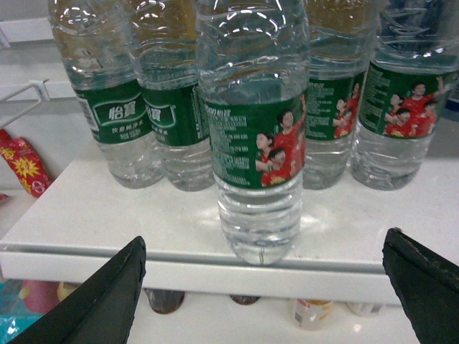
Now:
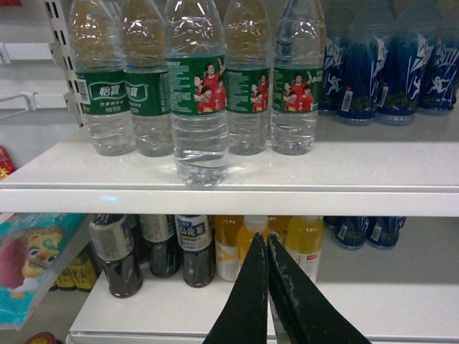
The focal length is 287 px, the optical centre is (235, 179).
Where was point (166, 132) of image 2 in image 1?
[205, 162]
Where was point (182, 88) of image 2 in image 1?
[234, 151]
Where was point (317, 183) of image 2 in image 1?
hidden
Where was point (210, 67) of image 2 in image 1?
[287, 115]
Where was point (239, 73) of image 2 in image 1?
[319, 84]
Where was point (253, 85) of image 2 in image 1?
[339, 101]
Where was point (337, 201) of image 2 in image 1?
out of view
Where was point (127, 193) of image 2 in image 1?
[158, 266]
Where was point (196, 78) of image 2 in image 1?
[260, 137]
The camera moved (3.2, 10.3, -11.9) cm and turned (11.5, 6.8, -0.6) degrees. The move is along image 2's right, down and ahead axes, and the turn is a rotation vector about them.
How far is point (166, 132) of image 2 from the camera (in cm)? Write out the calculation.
Match in image 1: (205, 162)
Lens distortion: small
Corrected for the turn = (205, 162) rotated by (-11.5, -6.8, 0.6) degrees = (169, 220)
Shift in y = 220 − 132 = 88 px
Pixels from centre = 220 − 179 = 41 px
Depth = (focal length × move down − pixels from centre × move ahead) / shift = (287 × 10.3 − 41 × (-11.9)) / 88 = (2956.1 − (-487.9)) / 88 = 3444 / 88 = 39.1 cm
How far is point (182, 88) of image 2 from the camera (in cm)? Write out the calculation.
Match in image 1: (234, 151)
Lens distortion: small
Corrected for the turn = (234, 151) rotated by (-11.5, -6.8, 0.6) degrees = (200, 209)
Shift in y = 209 − 88 = 121 px
Pixels from centre = 209 − 179 = 30 px
Depth = (focal length × move down − pixels from centre × move ahead) / shift = (287 × 10.3 − 30 × (-11.9)) / 121 = (2956.1 − (-357)) / 121 = 3313.1 / 121 = 27.4 cm
